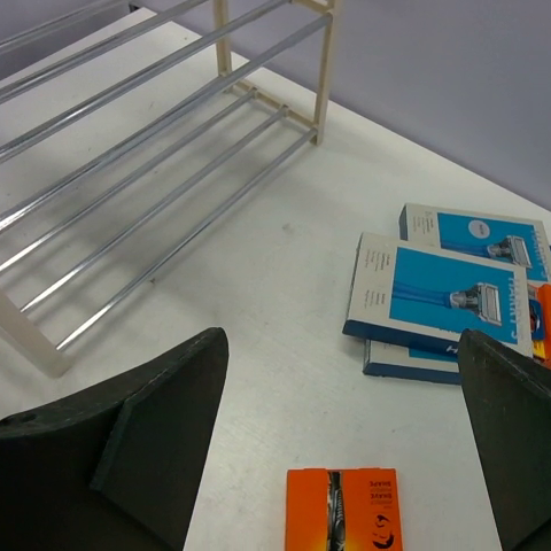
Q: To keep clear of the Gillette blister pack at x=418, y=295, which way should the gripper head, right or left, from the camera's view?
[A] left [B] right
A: [A] left
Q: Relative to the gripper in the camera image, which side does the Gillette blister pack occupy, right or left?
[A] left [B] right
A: [B] right
